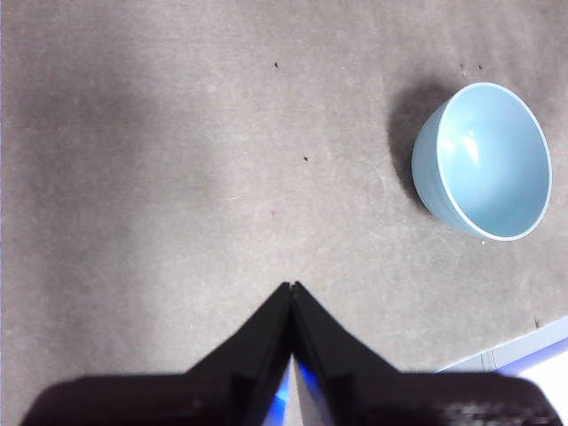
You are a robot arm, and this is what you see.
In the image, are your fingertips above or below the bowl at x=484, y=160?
below
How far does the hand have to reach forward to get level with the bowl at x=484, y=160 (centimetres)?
25.0 cm
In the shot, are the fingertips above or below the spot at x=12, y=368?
above
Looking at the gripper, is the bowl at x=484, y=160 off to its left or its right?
right
